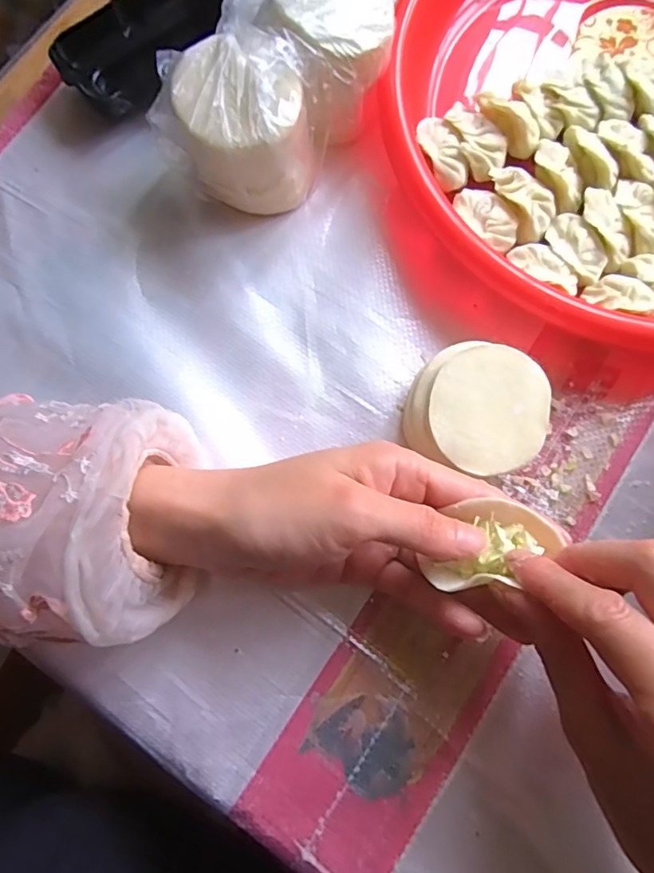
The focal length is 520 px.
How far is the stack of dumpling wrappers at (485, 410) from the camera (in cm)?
25.9
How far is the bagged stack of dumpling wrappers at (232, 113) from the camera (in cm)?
27.3
